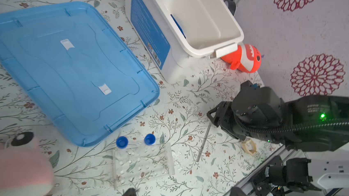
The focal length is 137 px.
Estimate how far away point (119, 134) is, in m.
0.34
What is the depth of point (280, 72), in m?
0.68
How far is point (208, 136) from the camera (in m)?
0.45
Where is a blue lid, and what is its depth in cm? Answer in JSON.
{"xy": [70, 65], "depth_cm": 33.4}
